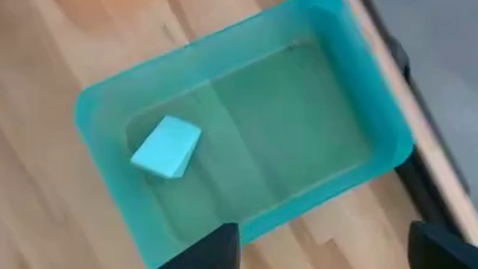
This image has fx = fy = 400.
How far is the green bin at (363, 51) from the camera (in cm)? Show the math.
Actual size ≈ 18.9 cm
Edge pixels: (109, 193), (378, 65)
Size in pixels = √((378 - 109)² + (193 - 65)²) = 298 px
Distance = focal length × actual size / size in pixels = 400 × 18.9 / 298 = 25.4 cm
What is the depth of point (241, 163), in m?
0.315
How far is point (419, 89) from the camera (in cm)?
124.2
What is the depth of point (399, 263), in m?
0.328
